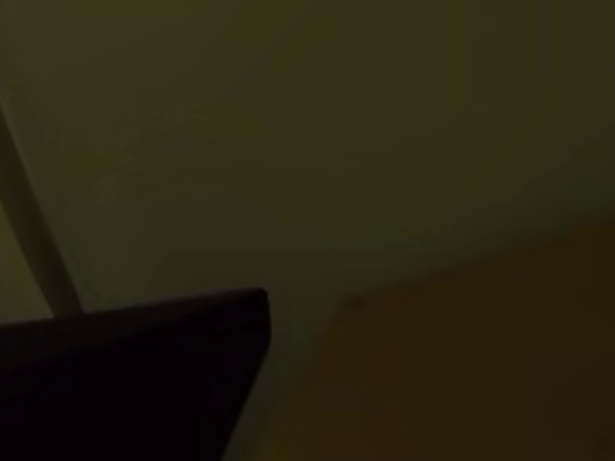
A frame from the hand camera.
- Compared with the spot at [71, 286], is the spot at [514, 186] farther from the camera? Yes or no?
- no
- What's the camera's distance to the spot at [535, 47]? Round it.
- 52 cm
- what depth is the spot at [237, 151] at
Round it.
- 63 cm
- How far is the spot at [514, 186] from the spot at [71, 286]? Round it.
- 52 cm
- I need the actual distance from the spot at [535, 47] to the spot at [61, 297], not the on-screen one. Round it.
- 60 cm
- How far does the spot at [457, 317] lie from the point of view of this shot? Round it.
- 47 cm
